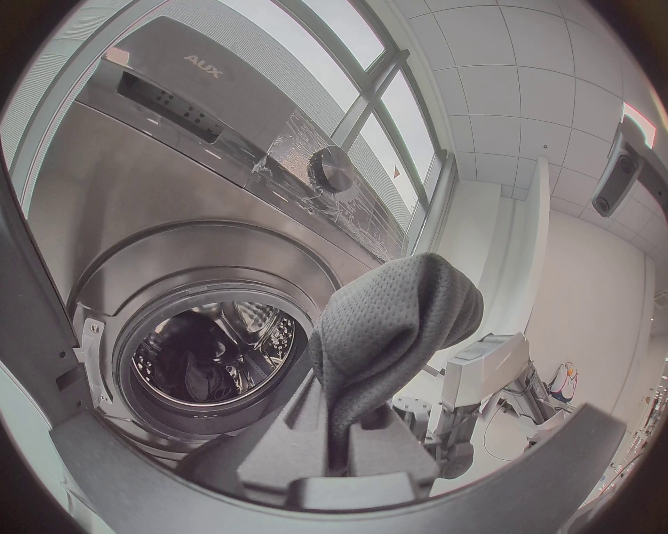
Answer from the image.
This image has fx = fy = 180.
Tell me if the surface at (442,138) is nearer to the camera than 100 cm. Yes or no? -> no
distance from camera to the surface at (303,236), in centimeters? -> about 21.9 cm
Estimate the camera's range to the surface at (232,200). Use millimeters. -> about 153 mm
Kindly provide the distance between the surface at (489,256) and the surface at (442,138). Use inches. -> about 67.6 in
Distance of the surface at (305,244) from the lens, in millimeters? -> about 225 mm
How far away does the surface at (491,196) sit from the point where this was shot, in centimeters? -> about 205.6 cm
